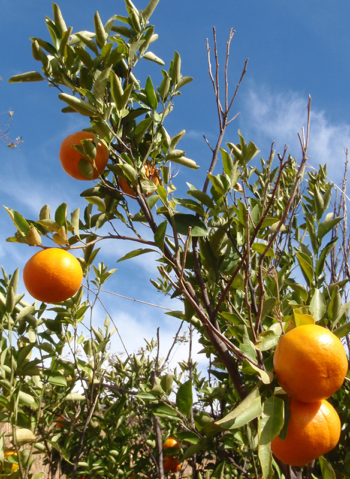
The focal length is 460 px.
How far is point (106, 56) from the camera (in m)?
0.600
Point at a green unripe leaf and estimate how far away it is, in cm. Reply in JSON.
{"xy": [26, 77], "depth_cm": 62.5}
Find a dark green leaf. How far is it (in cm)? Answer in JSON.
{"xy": [136, 253], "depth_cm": 59.4}
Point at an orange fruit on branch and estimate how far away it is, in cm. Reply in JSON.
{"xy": [308, 433], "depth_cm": 48.0}
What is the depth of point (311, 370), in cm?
46.3
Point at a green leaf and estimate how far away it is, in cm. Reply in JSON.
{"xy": [271, 420], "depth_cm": 43.8}
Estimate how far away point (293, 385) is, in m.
0.465
